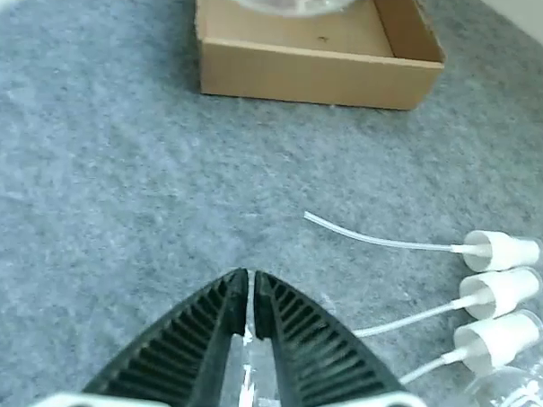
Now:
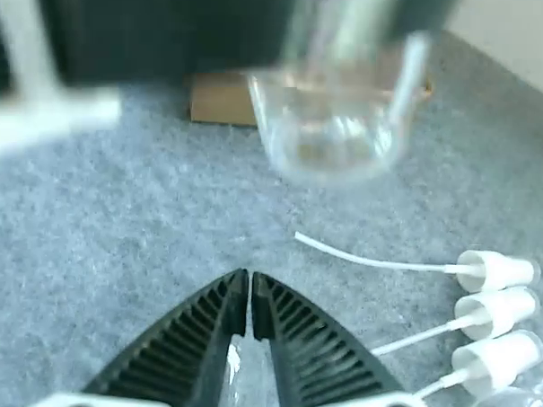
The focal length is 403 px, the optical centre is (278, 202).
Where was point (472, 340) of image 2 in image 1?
[475, 318]
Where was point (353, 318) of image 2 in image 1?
[360, 294]
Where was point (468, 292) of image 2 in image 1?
[473, 271]
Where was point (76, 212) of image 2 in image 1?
[93, 187]
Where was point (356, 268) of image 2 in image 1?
[364, 245]
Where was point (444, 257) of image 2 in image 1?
[452, 235]
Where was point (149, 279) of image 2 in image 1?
[165, 254]
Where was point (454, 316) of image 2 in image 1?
[459, 295]
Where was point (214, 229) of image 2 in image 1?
[227, 204]
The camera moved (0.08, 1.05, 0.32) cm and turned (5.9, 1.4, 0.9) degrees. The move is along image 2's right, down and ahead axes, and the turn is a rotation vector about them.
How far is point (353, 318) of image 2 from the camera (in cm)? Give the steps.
In image 1: (360, 294)
Lens distortion: small
With the camera's turn undone = (360, 294) rotated by (-5.9, -1.4, -0.9) degrees = (354, 337)
Parallax in y = 337 - 318 = 19 px
Pixels from centre = 337 - 202 = 135 px
Depth = (focal length · move down - pixels from centre · move ahead) / parallax = (403 · 1.05 - 135 · 0.32) / 19 = (423.15 - 43.2) / 19 = 379.95 / 19 = 20.0 cm
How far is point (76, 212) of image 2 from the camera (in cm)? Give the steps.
In image 1: (93, 187)
Lens distortion: small
With the camera's turn undone = (93, 187) rotated by (-5.9, -1.4, -0.9) degrees = (81, 232)
Parallax in y = 232 - 212 = 20 px
Pixels from centre = 232 - 202 = 30 px
Depth = (focal length · move down - pixels from centre · move ahead) / parallax = (403 · 1.05 - 30 · 0.32) / 20 = (423.15 - 9.6) / 20 = 413.55 / 20 = 20.7 cm
